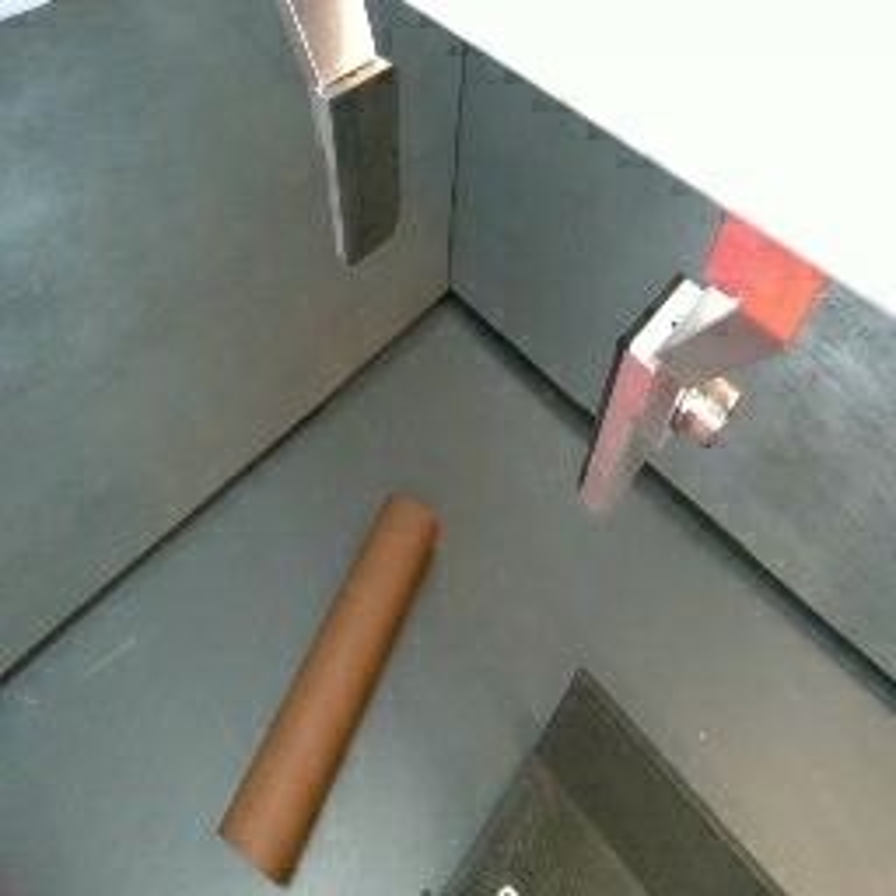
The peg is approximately 3.4 centimeters in width.
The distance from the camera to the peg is 26.1 centimeters.
